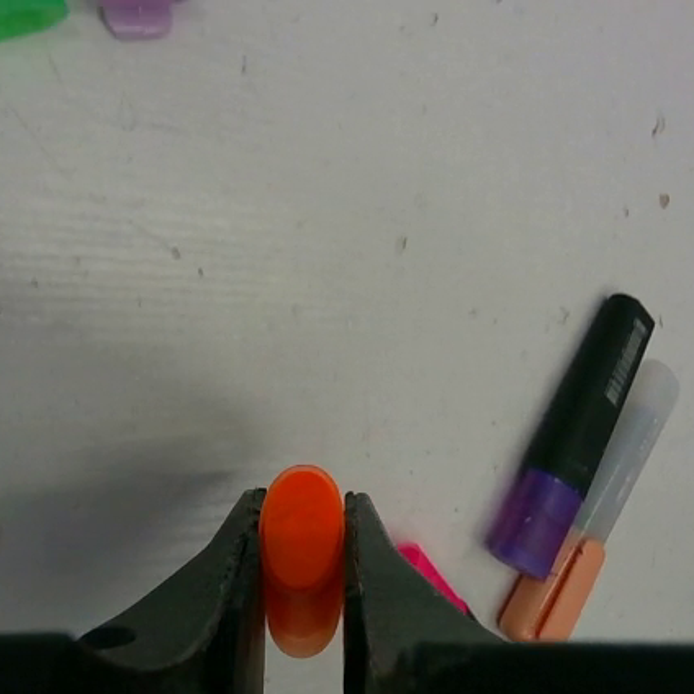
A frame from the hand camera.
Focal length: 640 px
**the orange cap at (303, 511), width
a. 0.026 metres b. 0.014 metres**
b

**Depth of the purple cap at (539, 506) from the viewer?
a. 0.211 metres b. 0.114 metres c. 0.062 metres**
a

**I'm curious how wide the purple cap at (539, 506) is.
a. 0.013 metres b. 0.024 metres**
b

